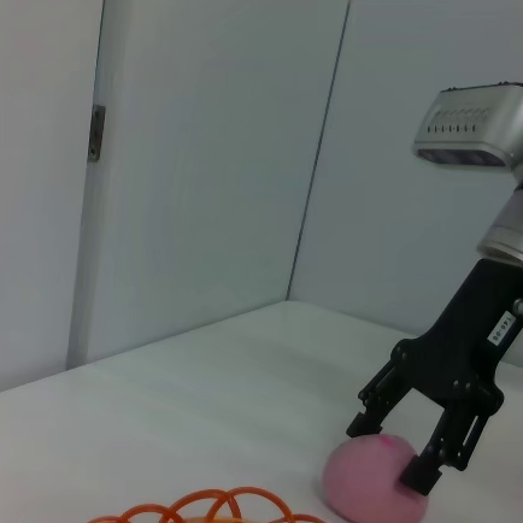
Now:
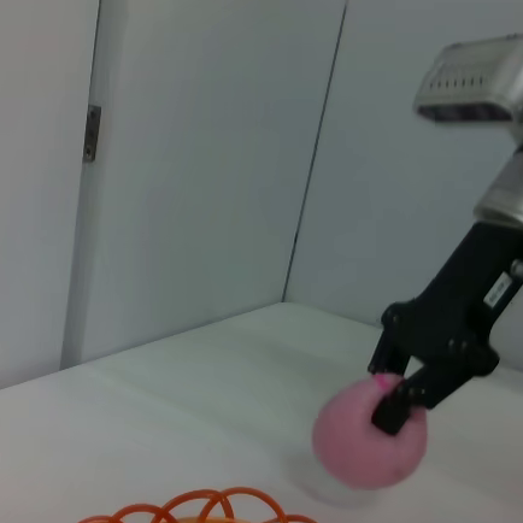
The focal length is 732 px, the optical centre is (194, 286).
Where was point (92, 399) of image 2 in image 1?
[98, 399]
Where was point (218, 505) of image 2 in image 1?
[225, 505]
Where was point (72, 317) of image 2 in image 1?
[78, 317]
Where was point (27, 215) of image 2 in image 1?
[32, 215]
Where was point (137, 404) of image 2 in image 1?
[143, 404]
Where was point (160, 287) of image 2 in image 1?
[166, 287]
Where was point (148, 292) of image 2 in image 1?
[154, 292]
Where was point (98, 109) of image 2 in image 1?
[102, 108]
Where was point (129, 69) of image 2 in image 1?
[133, 69]
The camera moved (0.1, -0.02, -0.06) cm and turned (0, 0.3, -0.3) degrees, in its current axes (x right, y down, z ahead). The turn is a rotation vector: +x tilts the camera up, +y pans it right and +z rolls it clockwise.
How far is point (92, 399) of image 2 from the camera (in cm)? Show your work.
In image 1: (98, 399)
Lens distortion: small
With the camera's turn undone = (98, 399) rotated by (0, -0.3, 0.3) degrees = (94, 399)
Disparity in x = 94 - 92 = 2 px, too small to triangulate
Depth ≈ 56.9 cm
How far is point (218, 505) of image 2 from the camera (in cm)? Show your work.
In image 1: (225, 505)
Lens distortion: small
With the camera's turn undone = (225, 505) rotated by (0, -0.3, 0.3) degrees = (220, 505)
Disparity in x = 220 - 218 = 2 px, too small to triangulate
Depth ≈ 44.9 cm
